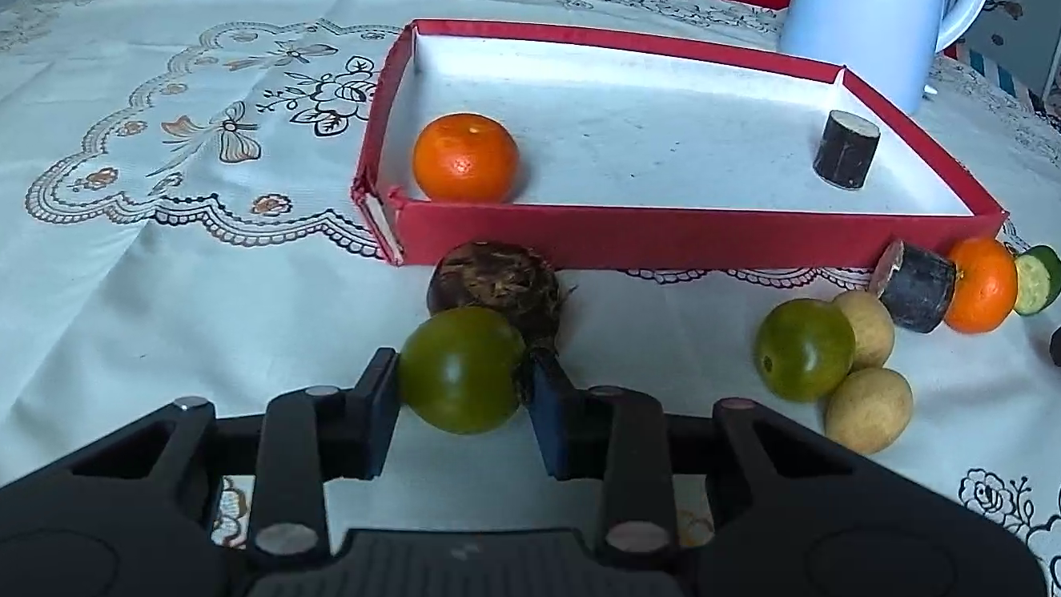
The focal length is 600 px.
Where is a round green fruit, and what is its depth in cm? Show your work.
Position in the image: (459, 360)
Endpoints: (453, 432), (467, 307)
Apparent size = √((467 - 453)² + (432 - 307)²) = 126 px
Physical size ≈ 3.1 cm
Depth = focal length × physical size / apparent size = 600 × 3.1 / 126 = 14.8 cm
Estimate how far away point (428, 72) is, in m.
0.366
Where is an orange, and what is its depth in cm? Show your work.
Position in the image: (463, 154)
Endpoints: (412, 155), (517, 159)
Apparent size = √((517 - 412)² + (159 - 155)²) = 105 px
Physical size ≈ 4.2 cm
Depth = focal length × physical size / apparent size = 600 × 4.2 / 105 = 24.0 cm
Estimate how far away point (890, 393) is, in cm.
14.5
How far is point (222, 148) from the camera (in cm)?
27.9
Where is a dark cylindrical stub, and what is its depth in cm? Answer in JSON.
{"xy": [850, 139], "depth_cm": 27.4}
